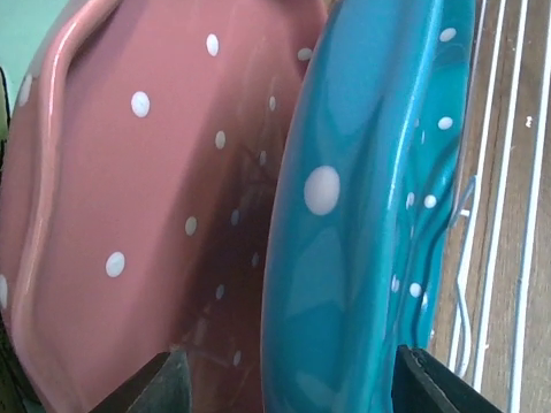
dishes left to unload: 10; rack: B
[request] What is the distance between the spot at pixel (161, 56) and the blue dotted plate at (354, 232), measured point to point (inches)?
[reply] Approx. 3.3 in
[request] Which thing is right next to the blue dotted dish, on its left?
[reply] The pink dotted dish
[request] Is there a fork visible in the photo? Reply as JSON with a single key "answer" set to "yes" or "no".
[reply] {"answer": "no"}
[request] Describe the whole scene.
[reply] A pink dish and a blue dish, both shiny with white dots, stand on edge side by side. White wires run over a brown surface on the right, and two black gripper tips show at the bottom edge.
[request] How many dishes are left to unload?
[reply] 10 dishes
